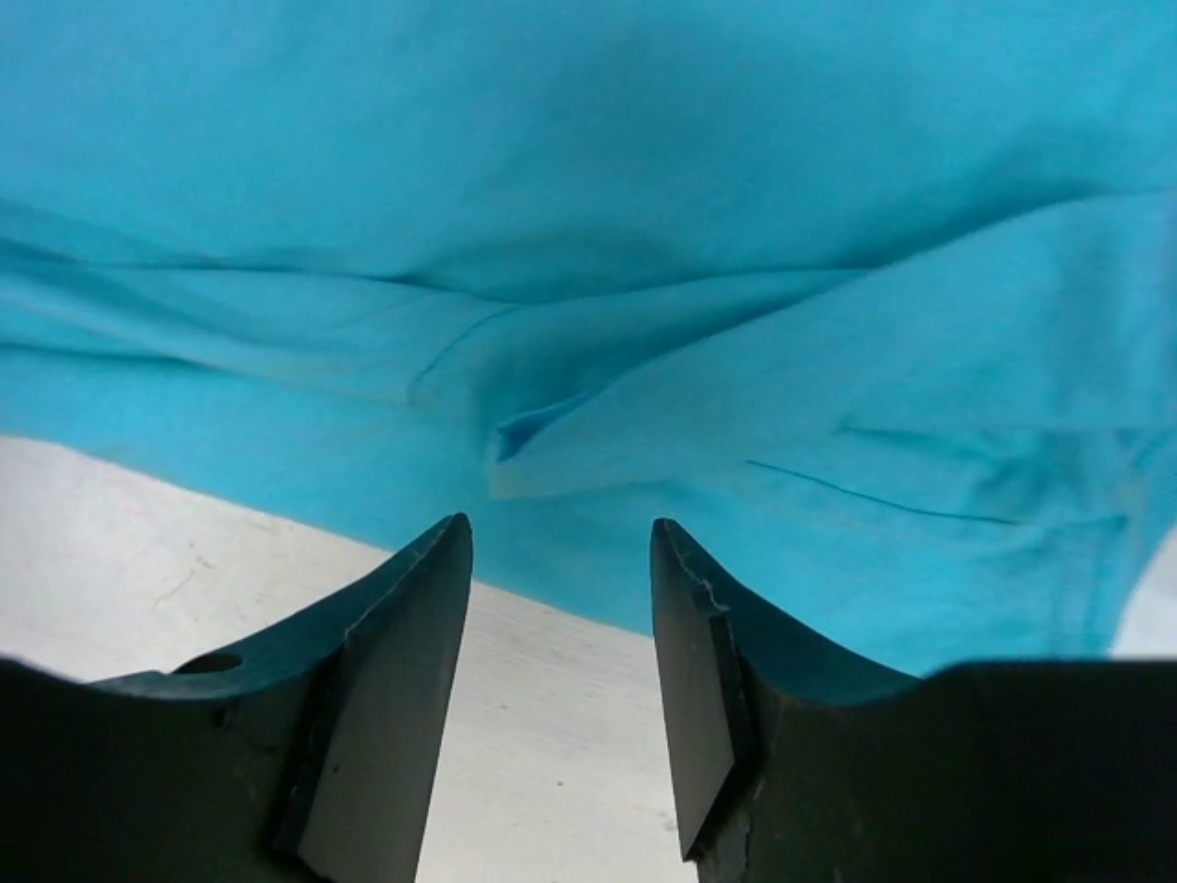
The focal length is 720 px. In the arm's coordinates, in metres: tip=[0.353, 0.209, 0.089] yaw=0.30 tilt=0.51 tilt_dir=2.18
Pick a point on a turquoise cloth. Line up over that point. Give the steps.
Turquoise cloth: pixel (802, 280)
Going straight down, the gripper lands at: (608, 414)
Offset right in the picture ≈ 0.051 m
Offset up in the picture ≈ 0.041 m
Picture right, in the arm's axes = (cos(yaw), sin(yaw)) = (cos(0.30), sin(0.30)) = (0.955, 0.296)
Picture up, in the arm's axes = (-sin(yaw), cos(yaw)) = (-0.296, 0.955)
Move = offset right · picture right + offset up · picture up = 0.051 · (0.955, 0.296) + 0.041 · (-0.296, 0.955) = (0.037, 0.054) m
Goal = tip + move = (0.353, 0.209) + (0.037, 0.054) = (0.390, 0.263) m
Distance to move = √(0.037² + 0.054²) = 0.065 m
Lined up to begin with (within 0.02 m)? 0.065 ≥ 0.02, so no
